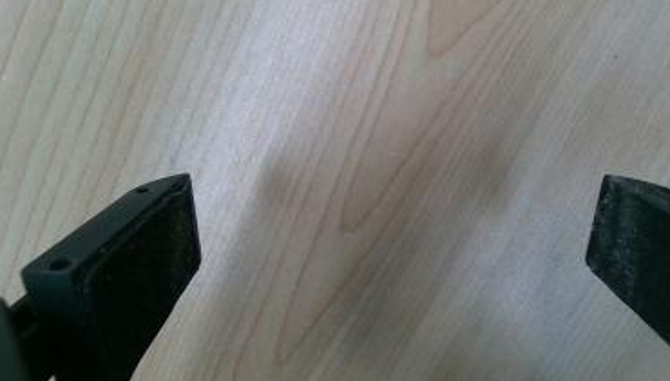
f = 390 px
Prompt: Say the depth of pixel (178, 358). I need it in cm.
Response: about 13.5 centimeters

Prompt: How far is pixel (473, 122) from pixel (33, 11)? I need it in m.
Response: about 0.138 meters

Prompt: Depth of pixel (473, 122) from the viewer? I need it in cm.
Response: about 11.5 centimeters

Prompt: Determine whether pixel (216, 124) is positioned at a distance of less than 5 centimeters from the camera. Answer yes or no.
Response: no

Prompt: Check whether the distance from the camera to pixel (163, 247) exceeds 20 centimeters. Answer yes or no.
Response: no

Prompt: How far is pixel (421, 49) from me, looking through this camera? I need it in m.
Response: about 0.113 meters

